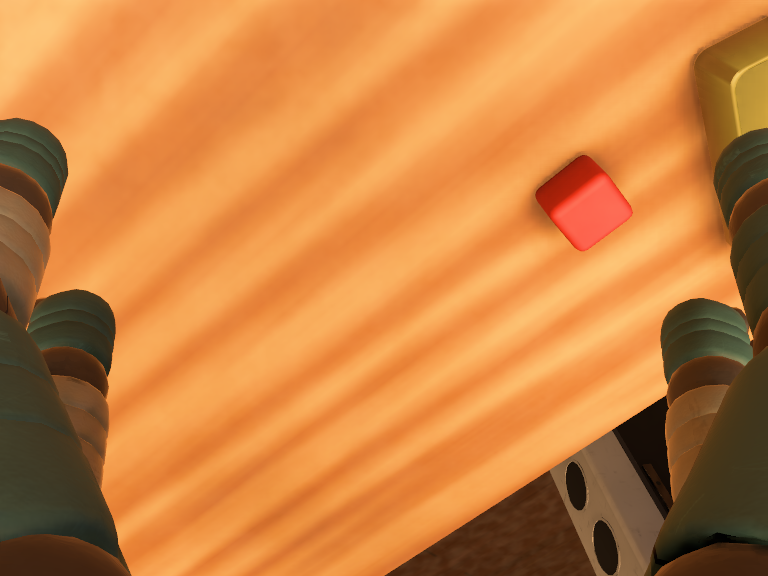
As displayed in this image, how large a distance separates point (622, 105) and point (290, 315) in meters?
0.21

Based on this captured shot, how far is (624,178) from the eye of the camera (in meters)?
0.35

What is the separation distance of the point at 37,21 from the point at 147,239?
10.9 centimetres

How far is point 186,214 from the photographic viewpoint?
326mm

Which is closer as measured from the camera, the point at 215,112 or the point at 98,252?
the point at 215,112

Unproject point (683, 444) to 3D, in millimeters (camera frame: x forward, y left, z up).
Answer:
(107, -50, -26)

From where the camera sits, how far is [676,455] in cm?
10.8

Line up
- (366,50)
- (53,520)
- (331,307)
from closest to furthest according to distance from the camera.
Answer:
(53,520)
(366,50)
(331,307)

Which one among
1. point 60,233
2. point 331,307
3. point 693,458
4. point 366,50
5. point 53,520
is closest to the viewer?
point 53,520

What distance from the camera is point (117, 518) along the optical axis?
17.68 inches

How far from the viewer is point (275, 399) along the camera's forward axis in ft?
1.34

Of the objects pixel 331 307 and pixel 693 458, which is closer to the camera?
pixel 693 458

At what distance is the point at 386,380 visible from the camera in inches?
16.26

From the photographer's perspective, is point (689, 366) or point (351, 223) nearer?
point (689, 366)

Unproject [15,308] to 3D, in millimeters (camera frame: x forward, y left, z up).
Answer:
(81, 47, -3)

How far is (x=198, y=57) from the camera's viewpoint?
11.21 inches

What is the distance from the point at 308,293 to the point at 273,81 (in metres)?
0.12

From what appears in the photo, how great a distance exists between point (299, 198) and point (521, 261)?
0.13 meters

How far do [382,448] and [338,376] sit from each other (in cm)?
7.7

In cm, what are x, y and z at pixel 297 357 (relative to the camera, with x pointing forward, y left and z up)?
(39.1, 5.2, -4.2)

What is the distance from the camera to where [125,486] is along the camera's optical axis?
43.2 cm

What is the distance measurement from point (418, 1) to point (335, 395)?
9.39 inches

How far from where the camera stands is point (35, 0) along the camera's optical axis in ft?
0.86
